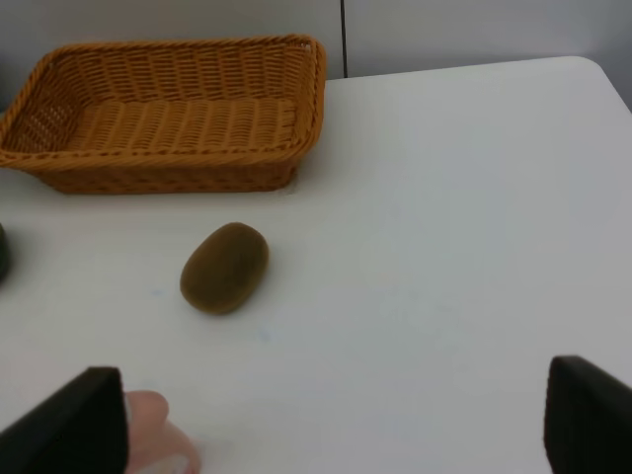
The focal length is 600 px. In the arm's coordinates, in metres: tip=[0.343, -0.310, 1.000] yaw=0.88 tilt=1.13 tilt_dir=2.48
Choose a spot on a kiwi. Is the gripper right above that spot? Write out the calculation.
Kiwi: pixel (224, 268)
Spot straight below the gripper: below the image
Offset right in the image ≈ -0.078 m
Offset up in the image ≈ 0.230 m
Image right, in the arm's axes = (cos(yaw), sin(yaw)) = (cos(0.88), sin(0.88)) = (0.637, 0.771)
Image up, in the arm's axes = (-sin(yaw), cos(yaw)) = (-0.771, 0.637)
Move = offset right × image right + offset up × image up = -0.078 × (0.637, 0.771) + 0.230 × (-0.771, 0.637) = (-0.227, 0.086) m
Goal = tip + move = (0.343, -0.310) + (-0.227, 0.086) = (0.116, -0.224) m
Distance to move = √((-0.227)² + 0.086²) = 0.243 m
Lined up (within 0.02 m)? 0.243 ≥ 0.02, so no
